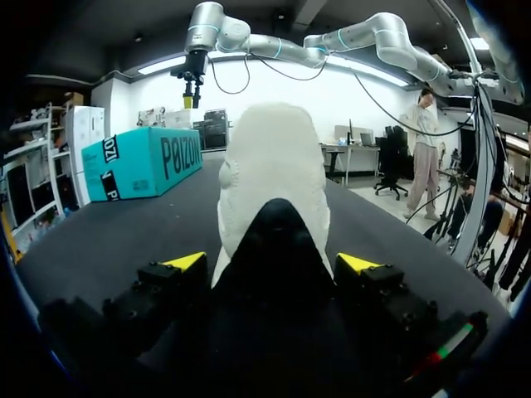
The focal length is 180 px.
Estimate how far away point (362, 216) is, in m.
0.222
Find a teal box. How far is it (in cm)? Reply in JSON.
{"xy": [141, 162], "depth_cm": 30.0}
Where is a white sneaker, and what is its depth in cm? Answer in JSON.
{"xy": [274, 151], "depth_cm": 8.1}
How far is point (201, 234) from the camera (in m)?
0.194
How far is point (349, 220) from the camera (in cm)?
21.5
